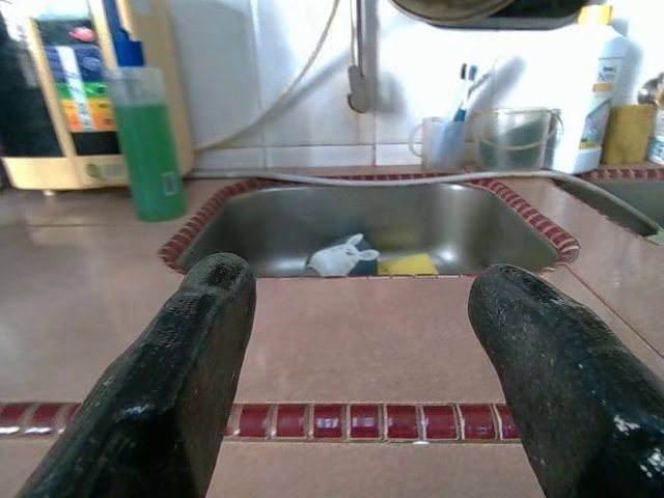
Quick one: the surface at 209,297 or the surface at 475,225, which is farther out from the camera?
The surface at 475,225.

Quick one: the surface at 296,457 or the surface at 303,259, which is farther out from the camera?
The surface at 303,259.

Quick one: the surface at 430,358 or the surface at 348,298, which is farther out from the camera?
The surface at 348,298.

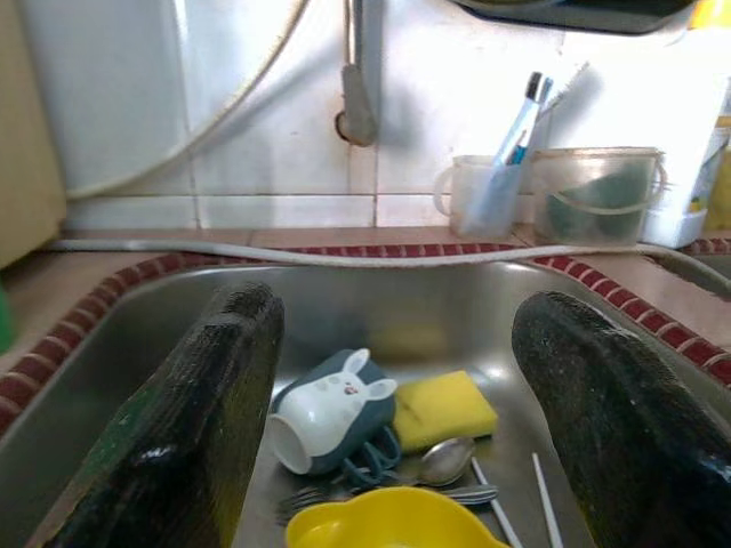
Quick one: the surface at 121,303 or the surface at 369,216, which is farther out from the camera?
The surface at 369,216.

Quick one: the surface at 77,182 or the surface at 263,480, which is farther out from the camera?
The surface at 77,182.

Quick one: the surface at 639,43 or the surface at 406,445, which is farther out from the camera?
The surface at 639,43.

